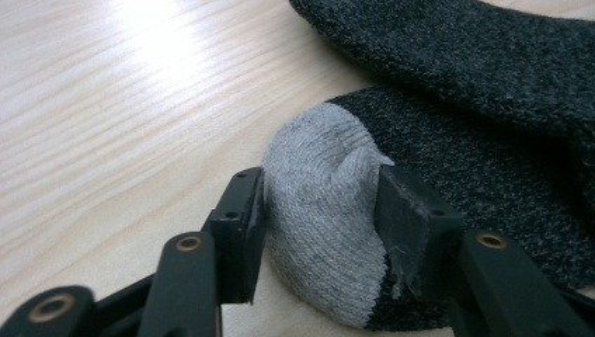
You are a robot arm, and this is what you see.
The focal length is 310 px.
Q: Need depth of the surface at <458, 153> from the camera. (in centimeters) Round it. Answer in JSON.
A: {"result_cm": 10}
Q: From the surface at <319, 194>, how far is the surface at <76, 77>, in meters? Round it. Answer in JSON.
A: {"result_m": 0.16}
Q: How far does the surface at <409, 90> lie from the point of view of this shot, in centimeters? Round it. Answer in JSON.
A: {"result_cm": 12}
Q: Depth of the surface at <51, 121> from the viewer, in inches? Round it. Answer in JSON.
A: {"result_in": 6}
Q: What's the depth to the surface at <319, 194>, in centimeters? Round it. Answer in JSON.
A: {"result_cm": 9}
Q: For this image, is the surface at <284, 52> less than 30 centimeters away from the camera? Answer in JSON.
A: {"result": true}
